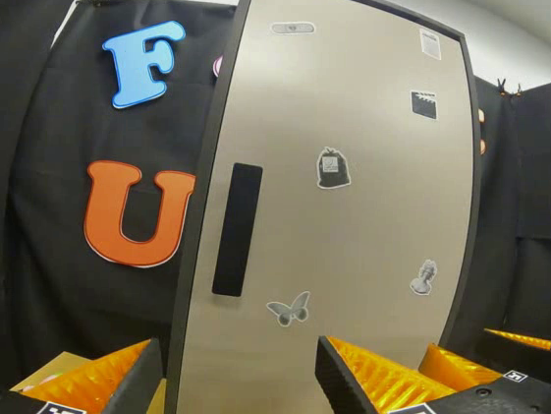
the dark vertical handle seen at (x=238, y=229) depth from viewpoint - 329 mm
the point at (x=254, y=19) depth estimate - 342 mm
the point at (x=339, y=230) depth estimate - 349 mm
straight-line distance the point at (x=402, y=114) to the tall beige cabinet seen at (x=340, y=240) - 202 mm
more distant: the tall beige cabinet seen at (x=340, y=240) or the point at (x=1, y=213) - the point at (x=1, y=213)
estimated depth of the point at (x=493, y=169) - 1065 mm
